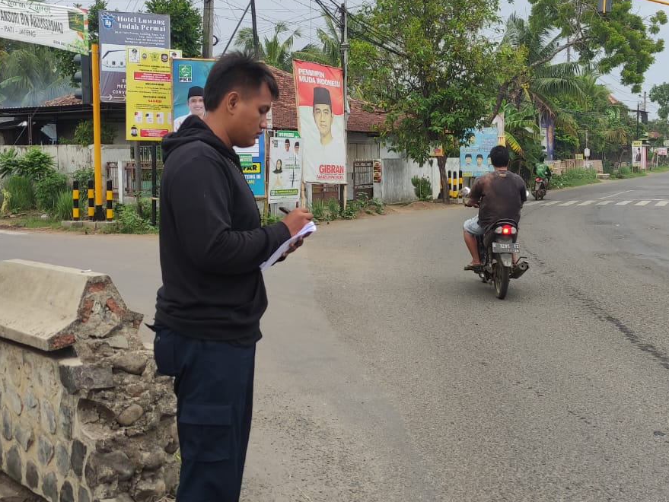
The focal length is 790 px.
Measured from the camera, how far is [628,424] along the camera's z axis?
15.9 feet

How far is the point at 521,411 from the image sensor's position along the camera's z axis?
5.17 meters

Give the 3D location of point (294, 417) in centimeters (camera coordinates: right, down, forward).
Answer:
(-25, 108, 529)

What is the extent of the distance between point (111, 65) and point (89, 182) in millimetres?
3490

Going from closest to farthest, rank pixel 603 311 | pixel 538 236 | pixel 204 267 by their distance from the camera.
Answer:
1. pixel 204 267
2. pixel 603 311
3. pixel 538 236

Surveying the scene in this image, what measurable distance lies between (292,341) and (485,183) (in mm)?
3223

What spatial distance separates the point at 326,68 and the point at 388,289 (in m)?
11.4

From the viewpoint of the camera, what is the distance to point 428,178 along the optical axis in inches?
1222

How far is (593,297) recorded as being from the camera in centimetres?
901

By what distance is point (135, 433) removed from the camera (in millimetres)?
3583

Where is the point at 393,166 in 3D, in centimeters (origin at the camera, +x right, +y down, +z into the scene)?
(212, -305, 2840)

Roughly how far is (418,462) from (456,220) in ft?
54.0

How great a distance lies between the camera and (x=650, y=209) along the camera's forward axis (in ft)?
78.5

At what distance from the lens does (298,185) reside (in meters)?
19.1

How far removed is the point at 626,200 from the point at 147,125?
1914cm

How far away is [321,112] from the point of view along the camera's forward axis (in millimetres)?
19669

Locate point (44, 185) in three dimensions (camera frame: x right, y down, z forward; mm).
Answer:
(-7034, -1643, 19947)

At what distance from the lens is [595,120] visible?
1946 inches

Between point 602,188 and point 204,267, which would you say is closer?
point 204,267

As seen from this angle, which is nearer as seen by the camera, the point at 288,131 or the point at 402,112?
the point at 288,131

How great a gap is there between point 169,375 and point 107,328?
0.83 metres

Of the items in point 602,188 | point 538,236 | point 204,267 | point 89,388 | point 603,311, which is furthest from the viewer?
point 602,188
